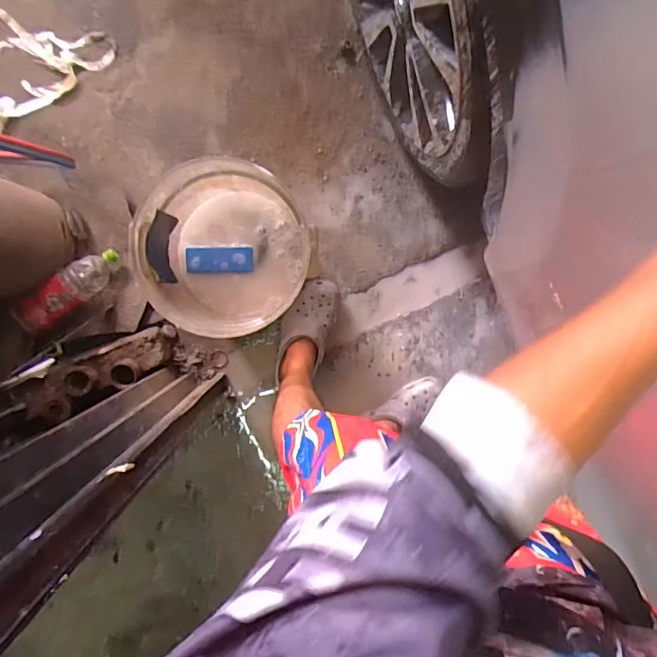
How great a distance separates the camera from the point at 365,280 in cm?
119.4

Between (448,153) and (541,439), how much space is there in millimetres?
701

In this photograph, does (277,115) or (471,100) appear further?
(277,115)

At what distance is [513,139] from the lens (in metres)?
0.541

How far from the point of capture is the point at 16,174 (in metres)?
1.114

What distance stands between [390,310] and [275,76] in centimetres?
59.6

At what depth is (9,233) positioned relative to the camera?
949 millimetres

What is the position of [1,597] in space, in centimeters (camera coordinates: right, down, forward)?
(-24.4, 20.1, 37.5)

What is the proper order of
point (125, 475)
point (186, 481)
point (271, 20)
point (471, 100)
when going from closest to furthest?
point (125, 475) → point (471, 100) → point (271, 20) → point (186, 481)

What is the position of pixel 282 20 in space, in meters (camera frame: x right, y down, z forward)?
(-0.100, -0.677, 1.104)

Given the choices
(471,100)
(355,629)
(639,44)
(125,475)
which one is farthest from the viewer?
(471,100)

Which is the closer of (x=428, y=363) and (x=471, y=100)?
(x=471, y=100)

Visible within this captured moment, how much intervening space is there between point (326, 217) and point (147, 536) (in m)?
0.912

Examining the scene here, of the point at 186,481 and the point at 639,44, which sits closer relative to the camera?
the point at 639,44

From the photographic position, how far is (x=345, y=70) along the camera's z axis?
1128 millimetres

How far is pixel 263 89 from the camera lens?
113.7 centimetres

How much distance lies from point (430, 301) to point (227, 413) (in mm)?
560

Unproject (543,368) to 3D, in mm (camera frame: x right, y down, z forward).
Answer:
(116, 22, 271)

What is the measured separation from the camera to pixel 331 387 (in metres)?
1.190

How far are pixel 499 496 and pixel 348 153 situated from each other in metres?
1.039

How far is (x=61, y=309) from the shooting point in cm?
113.0

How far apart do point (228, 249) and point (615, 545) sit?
2.878 ft

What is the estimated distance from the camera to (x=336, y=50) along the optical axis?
1.117m
